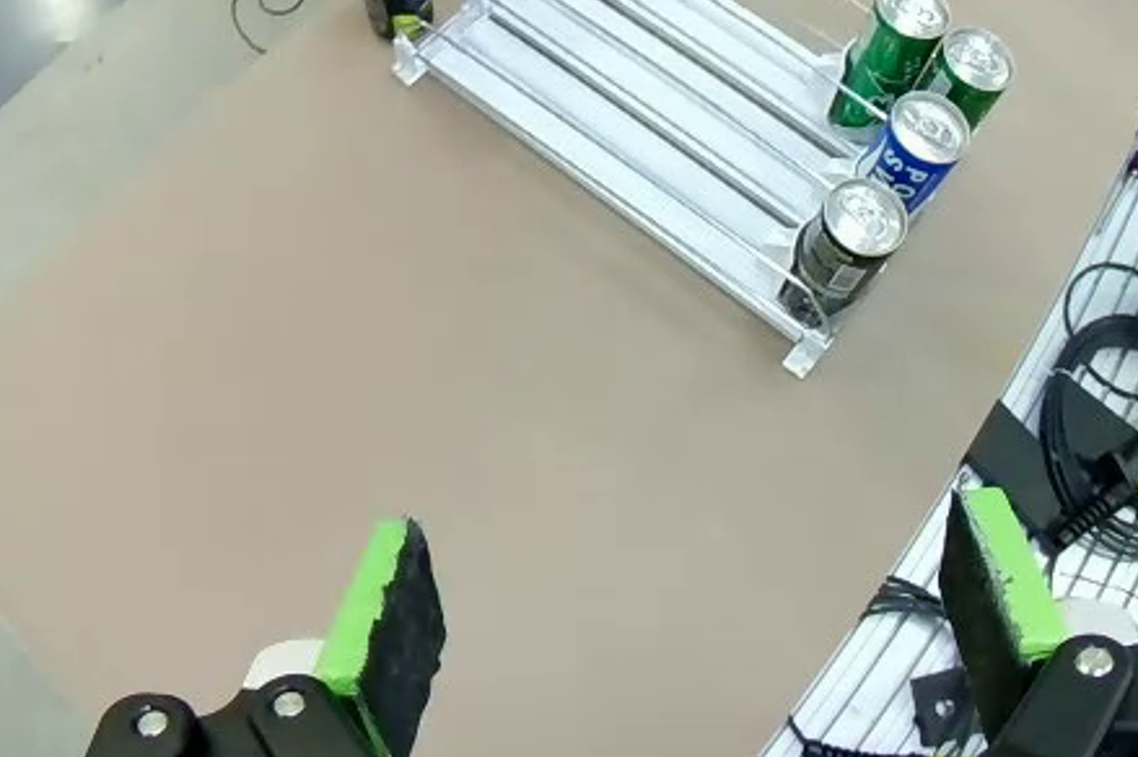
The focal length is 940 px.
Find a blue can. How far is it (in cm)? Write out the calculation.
Position in the image: (924, 133)
Opposite edges: (887, 124), (947, 170)
Apparent size = √((947 − 887)² + (170 − 124)²) = 76 px
Physical size ≈ 4.5 cm
Distance from the camera = focal length × physical size ÷ apparent size = 940 × 4.5 ÷ 76 = 55.7 cm
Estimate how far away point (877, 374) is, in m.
0.63
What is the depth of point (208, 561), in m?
0.53
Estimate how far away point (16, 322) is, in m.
0.58
